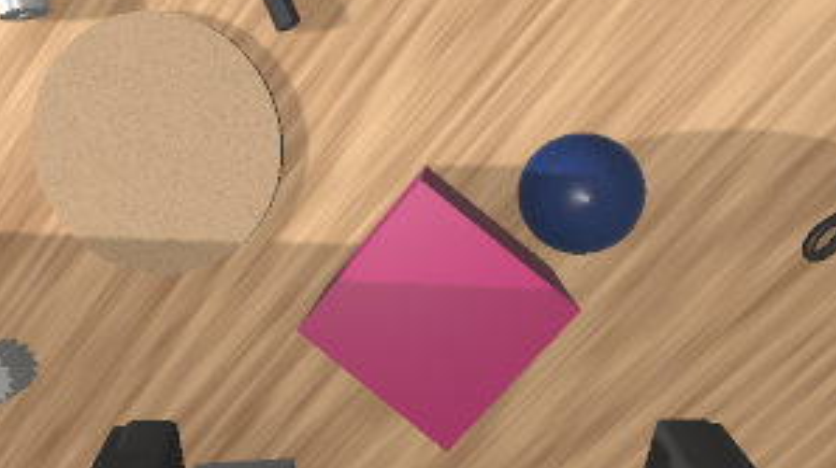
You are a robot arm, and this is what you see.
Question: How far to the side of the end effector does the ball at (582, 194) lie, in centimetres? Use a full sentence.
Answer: Taken left-right from the claw, the ball at (582, 194) is located 6.0 centimetres right.

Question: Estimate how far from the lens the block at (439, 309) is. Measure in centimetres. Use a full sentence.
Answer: The distance from the camera to the block at (439, 309) is 20.4 centimetres.

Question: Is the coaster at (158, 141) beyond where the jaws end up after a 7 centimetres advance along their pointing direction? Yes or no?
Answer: Yes.

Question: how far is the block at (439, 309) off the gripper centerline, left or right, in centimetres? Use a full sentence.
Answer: I need to move sideways to line up with the block at (439, 309), and the move is 1.6 centimetres right.

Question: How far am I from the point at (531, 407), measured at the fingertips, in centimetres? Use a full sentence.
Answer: Measured at the fingertips, my distance to the point at (531, 407) is 16.7 centimetres.

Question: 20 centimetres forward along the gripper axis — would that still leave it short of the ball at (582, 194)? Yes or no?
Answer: No.

